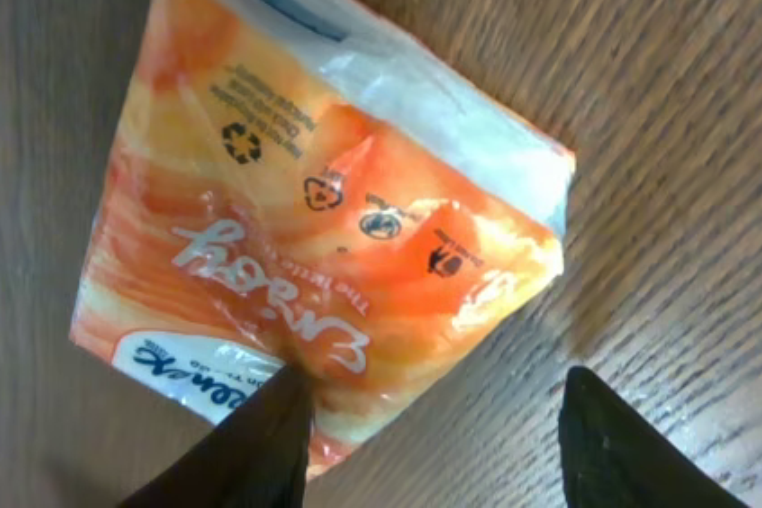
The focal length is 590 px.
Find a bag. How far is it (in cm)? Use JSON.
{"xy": [332, 220], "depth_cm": 7.5}
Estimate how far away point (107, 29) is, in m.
0.100
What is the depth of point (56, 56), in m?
0.107
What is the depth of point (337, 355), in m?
0.085
